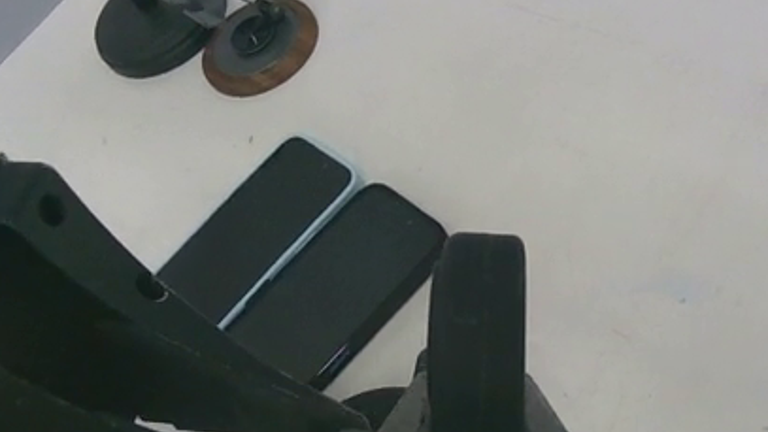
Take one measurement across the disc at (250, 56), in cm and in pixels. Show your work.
Physical size ~ 9.0 cm
Endpoints: (217, 89), (303, 4)
Size in pixels = sqrt((303 - 217)**2 + (89 - 4)**2) = 121 px
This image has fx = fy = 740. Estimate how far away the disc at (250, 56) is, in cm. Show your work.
Distance from the camera = focal length * physical size / size in pixels = 740 * 9.0 / 121 = 55.0 cm
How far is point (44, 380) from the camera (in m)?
0.18
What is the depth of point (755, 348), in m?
0.36
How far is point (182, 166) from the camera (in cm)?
52.0
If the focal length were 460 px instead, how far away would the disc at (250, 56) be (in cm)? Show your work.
Distance from the camera = focal length * physical size / size in pixels = 460 * 9.0 / 121 = 34.2 cm
